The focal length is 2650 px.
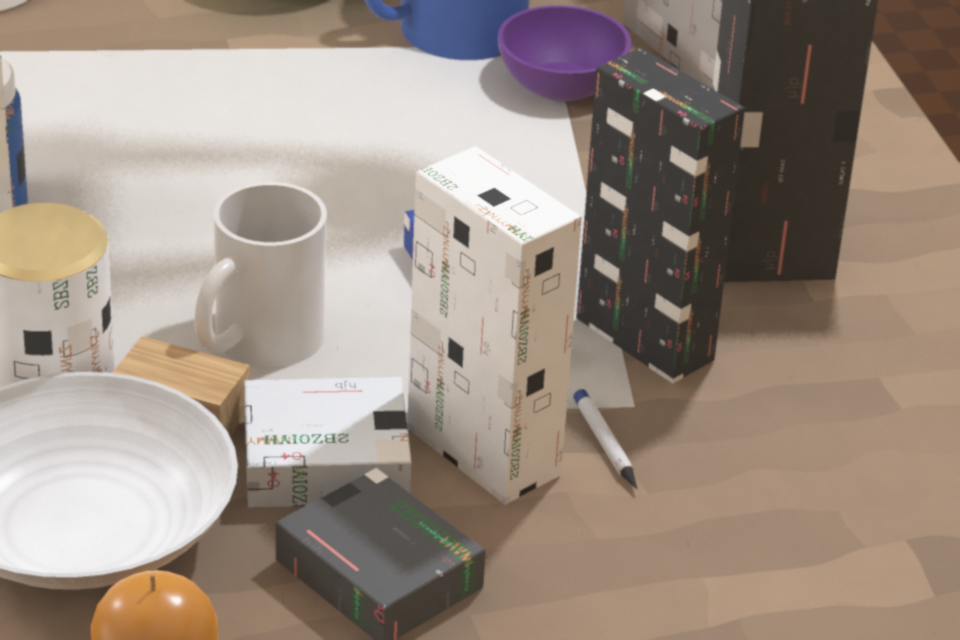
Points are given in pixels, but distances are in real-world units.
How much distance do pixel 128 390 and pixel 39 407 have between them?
0.165 ft

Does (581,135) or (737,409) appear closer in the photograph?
(737,409)

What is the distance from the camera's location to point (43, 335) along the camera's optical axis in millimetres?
1472

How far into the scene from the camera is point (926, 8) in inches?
145.52

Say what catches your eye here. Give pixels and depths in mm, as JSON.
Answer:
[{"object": "can", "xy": [53, 293], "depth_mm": 1456}, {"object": "bowl", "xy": [560, 49], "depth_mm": 1860}]

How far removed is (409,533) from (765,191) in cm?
35.4

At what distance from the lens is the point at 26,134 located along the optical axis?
5.777 feet

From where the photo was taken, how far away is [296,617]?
1398mm

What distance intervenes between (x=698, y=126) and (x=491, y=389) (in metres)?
0.186

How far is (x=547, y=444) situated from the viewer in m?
1.476

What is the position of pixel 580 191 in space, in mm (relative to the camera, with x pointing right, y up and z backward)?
(66, 84, -1735)

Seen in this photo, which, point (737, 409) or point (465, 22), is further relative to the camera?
point (465, 22)

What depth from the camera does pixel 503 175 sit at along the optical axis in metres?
1.422

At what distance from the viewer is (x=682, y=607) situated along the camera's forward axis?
141.7cm

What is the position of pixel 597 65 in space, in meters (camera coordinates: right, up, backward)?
(0.082, 0.178, -1.849)

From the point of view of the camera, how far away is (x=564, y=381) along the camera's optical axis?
145.7 cm

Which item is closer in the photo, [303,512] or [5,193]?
[303,512]

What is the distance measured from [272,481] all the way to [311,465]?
0.024 metres
